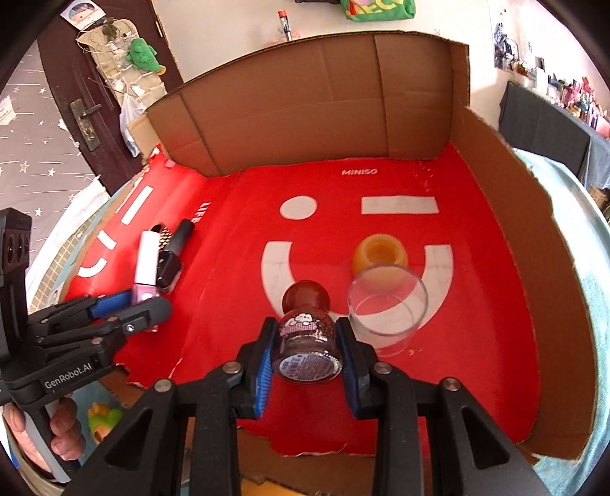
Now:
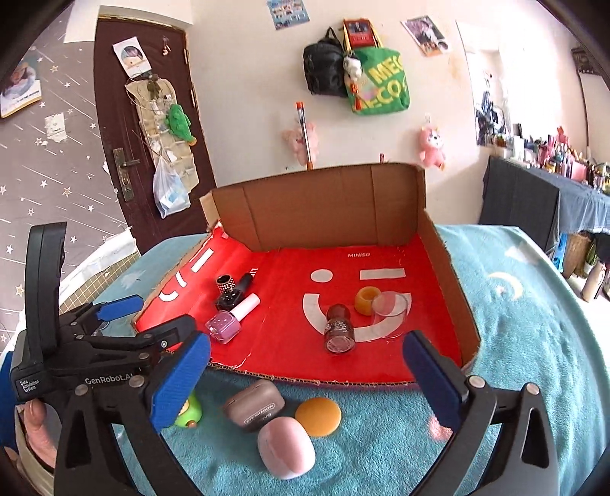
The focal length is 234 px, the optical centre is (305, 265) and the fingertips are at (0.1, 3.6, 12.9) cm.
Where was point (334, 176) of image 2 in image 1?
[314, 53]
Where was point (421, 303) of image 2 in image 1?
[471, 265]
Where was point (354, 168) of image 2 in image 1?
[345, 38]
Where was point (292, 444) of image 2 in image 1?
out of view
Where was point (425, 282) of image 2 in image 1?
[473, 222]
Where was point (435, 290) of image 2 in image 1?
[494, 238]
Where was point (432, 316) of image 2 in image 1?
[491, 292]
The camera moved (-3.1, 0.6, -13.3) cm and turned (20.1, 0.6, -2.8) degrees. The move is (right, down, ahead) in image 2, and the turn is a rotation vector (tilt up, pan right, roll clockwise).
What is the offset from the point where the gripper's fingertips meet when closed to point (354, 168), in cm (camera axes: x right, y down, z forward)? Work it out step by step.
In image 1: (345, 38)
Lens distortion: too large to triangulate
Depth ~ 31.8 cm
Right of the camera ~ 7.1 cm
Down from the camera ~ -14.3 cm
Offset = (right, down, depth) - fingertips = (7.1, -14.3, 31.8) - (0.1, 3.6, 12.9) = (7.0, -17.9, 18.9) cm
Between the fingers? no
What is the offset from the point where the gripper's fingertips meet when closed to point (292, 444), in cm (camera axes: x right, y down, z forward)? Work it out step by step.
In image 1: out of view, so can't triangulate
Depth ~ 12.9 cm
Right of the camera ~ -0.9 cm
Down from the camera ~ 12.6 cm
Offset = (right, down, depth) - fingertips = (-0.9, 12.6, 12.9) - (0.1, 3.6, 12.9) = (-1.0, 9.0, 0.0) cm
Between the fingers? no
